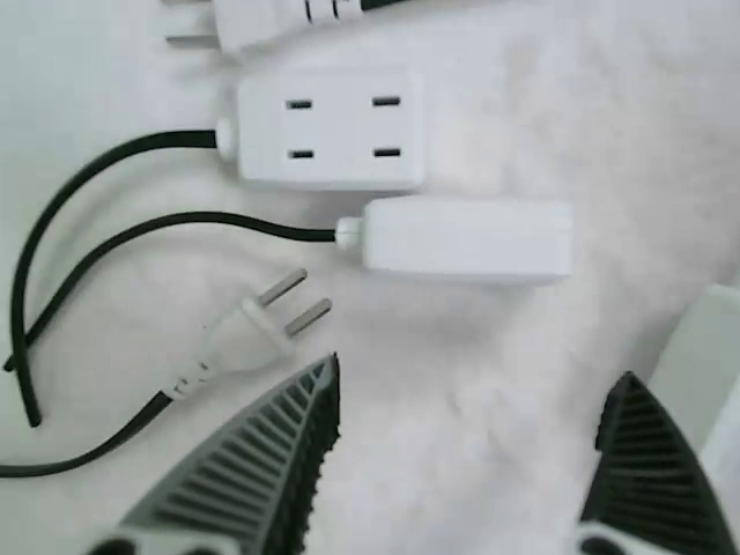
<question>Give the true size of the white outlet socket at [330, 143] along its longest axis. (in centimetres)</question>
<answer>around 4.4 centimetres</answer>
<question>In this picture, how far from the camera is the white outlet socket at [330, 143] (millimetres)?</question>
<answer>around 123 millimetres</answer>
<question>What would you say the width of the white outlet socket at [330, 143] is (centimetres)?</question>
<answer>around 2.7 centimetres</answer>
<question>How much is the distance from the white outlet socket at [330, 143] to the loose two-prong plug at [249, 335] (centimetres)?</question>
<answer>around 5.3 centimetres</answer>
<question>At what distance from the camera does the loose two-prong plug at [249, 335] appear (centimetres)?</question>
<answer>around 13.6 centimetres</answer>
